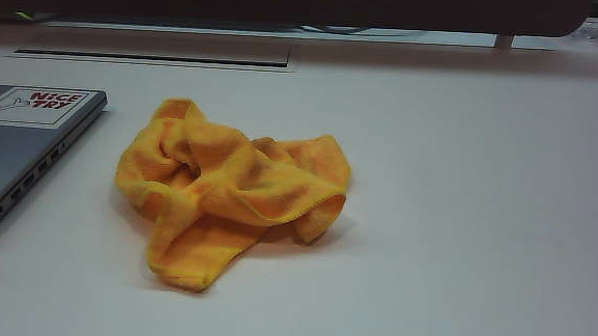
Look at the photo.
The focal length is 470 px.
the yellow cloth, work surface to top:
4.2 centimeters.
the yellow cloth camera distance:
31.9 centimeters.
